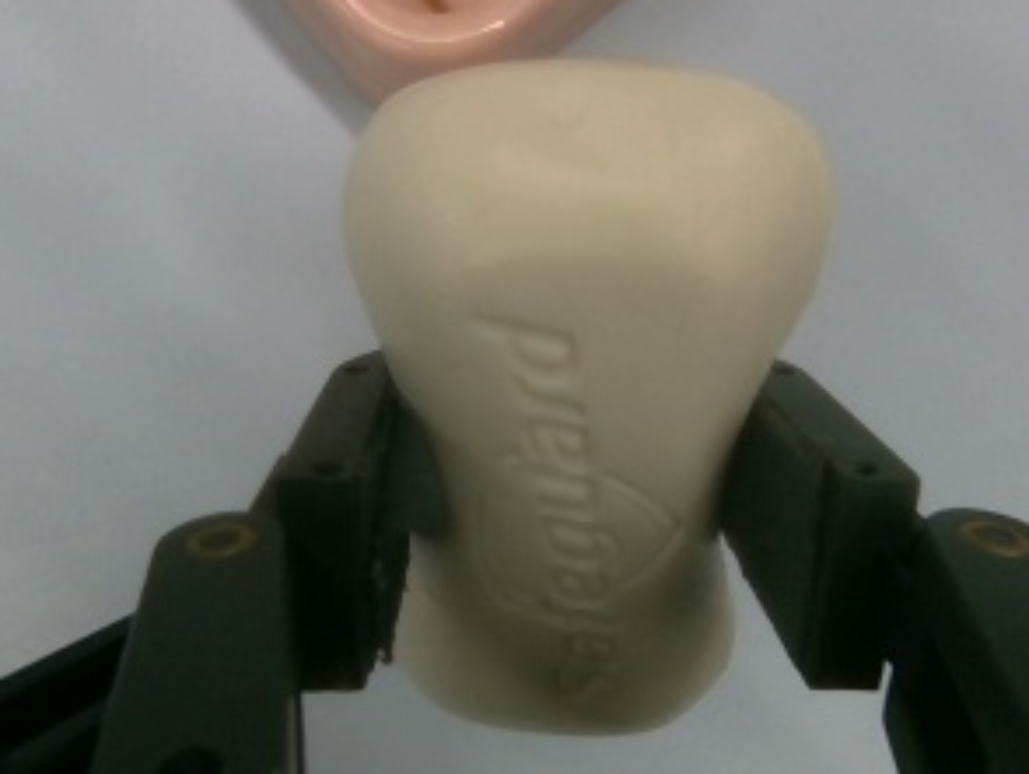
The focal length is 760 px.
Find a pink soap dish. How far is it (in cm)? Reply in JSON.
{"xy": [463, 22], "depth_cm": 12.4}
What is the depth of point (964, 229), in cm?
16.5
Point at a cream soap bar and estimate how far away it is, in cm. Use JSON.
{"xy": [589, 204], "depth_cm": 7.4}
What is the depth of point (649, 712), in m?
0.094
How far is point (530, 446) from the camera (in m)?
0.083
